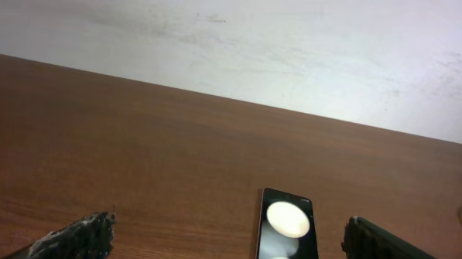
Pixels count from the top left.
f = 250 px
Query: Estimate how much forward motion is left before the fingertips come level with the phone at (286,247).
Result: 13.5 cm.
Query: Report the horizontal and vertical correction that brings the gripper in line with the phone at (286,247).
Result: Right 6.3 cm / down 16.7 cm.
